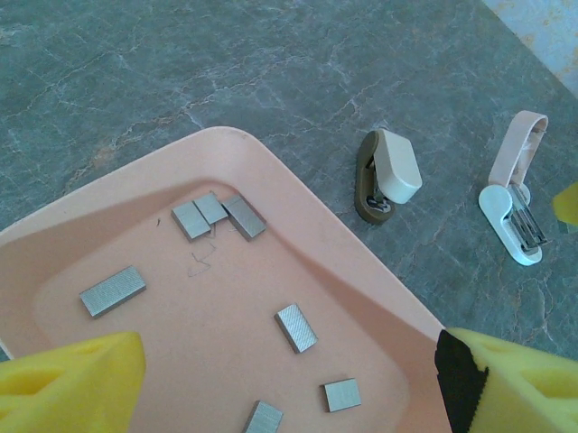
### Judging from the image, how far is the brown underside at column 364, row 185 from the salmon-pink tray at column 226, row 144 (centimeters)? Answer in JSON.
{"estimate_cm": 10.3}

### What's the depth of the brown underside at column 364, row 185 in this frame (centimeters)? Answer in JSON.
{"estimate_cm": 24.3}

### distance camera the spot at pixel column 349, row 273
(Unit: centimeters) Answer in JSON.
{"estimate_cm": 18.5}

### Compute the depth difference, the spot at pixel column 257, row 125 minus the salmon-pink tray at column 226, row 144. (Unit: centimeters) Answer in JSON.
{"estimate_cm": 6.3}

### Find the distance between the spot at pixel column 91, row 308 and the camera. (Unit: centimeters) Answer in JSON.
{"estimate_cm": 15.5}

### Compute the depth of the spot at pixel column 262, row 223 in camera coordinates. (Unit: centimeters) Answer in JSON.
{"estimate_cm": 20.3}

